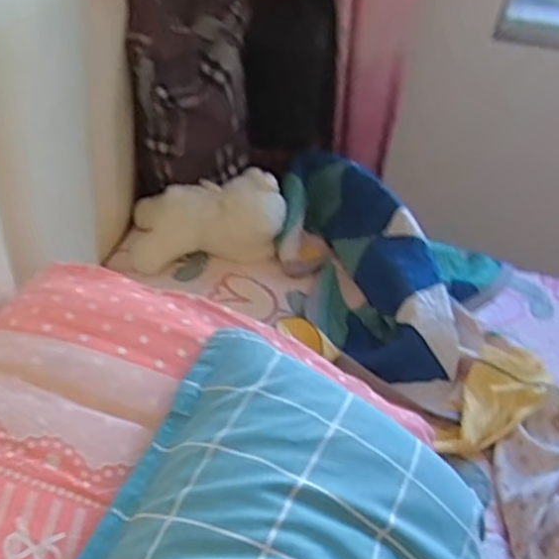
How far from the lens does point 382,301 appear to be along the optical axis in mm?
1116

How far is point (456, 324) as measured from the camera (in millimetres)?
1076

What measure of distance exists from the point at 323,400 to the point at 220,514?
0.187 meters

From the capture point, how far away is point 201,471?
545 mm

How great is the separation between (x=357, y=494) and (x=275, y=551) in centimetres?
12.0

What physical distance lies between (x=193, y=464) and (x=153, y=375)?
0.510 feet

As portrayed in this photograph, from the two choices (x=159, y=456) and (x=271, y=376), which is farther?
(x=271, y=376)

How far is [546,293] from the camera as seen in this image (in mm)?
1313

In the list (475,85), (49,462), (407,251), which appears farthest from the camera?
(475,85)

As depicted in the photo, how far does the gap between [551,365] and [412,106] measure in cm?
93.8

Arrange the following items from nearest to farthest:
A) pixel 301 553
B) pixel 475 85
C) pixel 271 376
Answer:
pixel 301 553 < pixel 271 376 < pixel 475 85

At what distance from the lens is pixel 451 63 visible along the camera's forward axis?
66.27 inches

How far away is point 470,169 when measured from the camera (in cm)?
192.1

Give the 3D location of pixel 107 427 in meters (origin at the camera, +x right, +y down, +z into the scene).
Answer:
(-0.186, 0.160, 0.633)

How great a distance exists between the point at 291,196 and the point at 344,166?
115 mm

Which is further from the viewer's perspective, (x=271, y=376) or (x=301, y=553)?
(x=271, y=376)

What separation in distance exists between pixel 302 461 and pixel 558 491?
0.535 metres

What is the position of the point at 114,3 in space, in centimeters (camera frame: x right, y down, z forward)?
(-28.2, -44.5, 112.2)

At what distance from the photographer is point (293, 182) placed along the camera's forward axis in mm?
1300

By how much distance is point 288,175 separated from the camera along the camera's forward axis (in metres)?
1.304

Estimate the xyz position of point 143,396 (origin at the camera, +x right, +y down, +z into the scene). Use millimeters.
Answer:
(-152, 132, 663)

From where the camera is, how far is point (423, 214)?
2.105m
